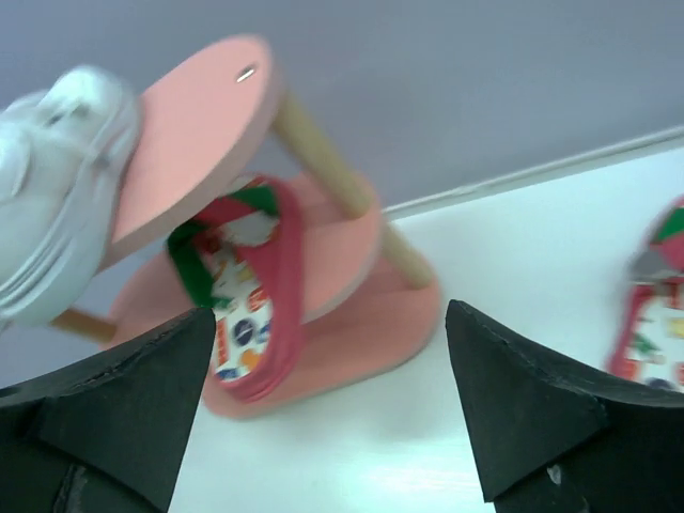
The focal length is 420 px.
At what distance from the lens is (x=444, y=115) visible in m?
0.491

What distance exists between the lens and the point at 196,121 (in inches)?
10.72

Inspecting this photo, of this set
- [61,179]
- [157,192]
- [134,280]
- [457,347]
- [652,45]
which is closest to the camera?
[457,347]

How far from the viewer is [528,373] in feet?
0.278

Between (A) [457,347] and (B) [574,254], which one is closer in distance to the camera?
(A) [457,347]

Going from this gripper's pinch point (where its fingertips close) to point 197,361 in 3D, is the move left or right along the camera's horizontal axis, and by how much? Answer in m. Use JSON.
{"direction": "left", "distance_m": 0.041}

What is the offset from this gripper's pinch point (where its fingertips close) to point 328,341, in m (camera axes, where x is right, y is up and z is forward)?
(-0.015, -0.087, 0.400)

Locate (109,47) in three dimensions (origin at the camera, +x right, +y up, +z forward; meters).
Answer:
(-0.250, 0.226, 0.445)

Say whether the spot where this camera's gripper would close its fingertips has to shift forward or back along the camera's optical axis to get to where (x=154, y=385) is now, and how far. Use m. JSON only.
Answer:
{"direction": "back", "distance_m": 0.046}

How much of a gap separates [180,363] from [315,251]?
26.4 centimetres

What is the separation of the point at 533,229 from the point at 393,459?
1.035 feet

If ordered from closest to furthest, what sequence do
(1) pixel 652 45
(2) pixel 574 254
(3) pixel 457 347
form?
(3) pixel 457 347 < (1) pixel 652 45 < (2) pixel 574 254

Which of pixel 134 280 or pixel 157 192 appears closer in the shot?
pixel 157 192

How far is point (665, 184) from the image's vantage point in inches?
18.14

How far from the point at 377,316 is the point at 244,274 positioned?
0.718 feet

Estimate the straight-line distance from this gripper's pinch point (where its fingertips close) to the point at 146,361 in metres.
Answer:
0.065

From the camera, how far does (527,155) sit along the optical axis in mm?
534

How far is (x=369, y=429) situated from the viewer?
1.627 feet

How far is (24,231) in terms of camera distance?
0.694 feet

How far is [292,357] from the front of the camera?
0.329m

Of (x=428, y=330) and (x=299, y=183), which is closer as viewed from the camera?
(x=299, y=183)

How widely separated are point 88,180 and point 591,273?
1.548ft

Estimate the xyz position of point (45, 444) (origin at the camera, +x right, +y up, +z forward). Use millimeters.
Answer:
(-47, -29, 66)

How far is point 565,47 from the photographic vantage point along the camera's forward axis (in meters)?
0.406

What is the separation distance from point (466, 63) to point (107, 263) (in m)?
0.381

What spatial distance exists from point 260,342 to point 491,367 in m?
0.245

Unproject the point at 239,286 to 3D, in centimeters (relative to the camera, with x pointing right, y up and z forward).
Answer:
(-8.8, -2.3, 35.7)
